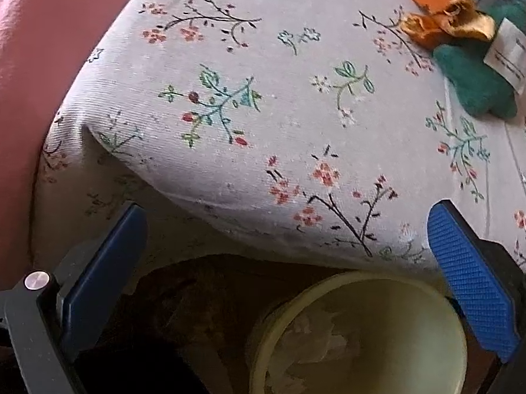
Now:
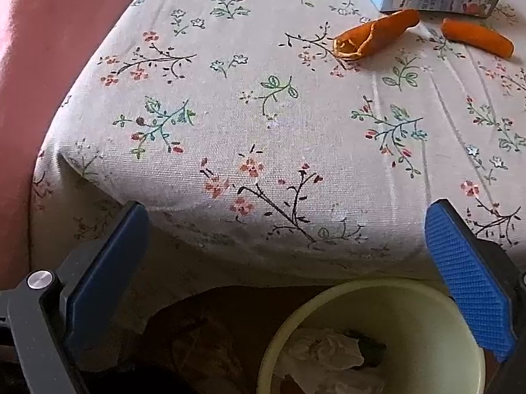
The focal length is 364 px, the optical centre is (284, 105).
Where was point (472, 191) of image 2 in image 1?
[522, 223]
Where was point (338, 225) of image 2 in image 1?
[404, 246]
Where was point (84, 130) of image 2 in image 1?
[120, 99]
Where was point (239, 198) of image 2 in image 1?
[308, 207]
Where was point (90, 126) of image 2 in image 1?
[128, 95]
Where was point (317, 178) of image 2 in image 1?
[392, 194]
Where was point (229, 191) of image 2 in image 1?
[298, 199]
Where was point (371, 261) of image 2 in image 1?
[416, 277]
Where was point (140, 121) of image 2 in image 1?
[194, 96]
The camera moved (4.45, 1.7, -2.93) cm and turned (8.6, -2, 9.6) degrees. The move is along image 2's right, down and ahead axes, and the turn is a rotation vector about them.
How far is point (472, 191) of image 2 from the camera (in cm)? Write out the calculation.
Match in image 1: (522, 223)
Lens distortion: too large to triangulate
Depth by eye ≈ 17.6 cm
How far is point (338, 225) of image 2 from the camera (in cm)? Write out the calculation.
Match in image 1: (404, 246)
Lens distortion: too large to triangulate
Depth by eye ≈ 16.7 cm
